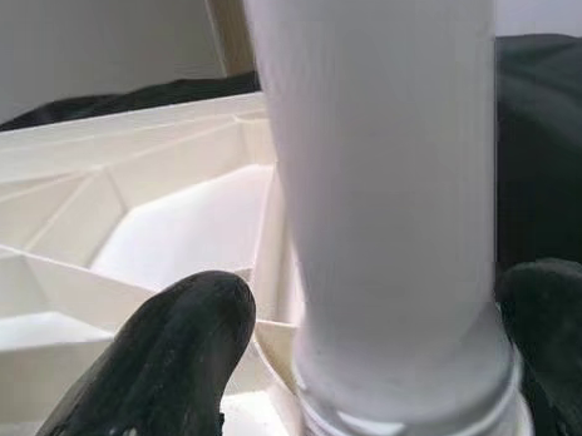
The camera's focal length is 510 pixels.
Operator: Say the depth of the surface at (169, 395). Use cm.
Robot: approximately 6.6 cm
Operator: which one closer to camera, the surface at (402, 153) or the surface at (370, 404)?
Robot: the surface at (402, 153)
Operator: If you measured straight from the surface at (344, 65) to the surface at (169, 395) with a ruler, what would you get, in cm?
Robot: approximately 4.9 cm
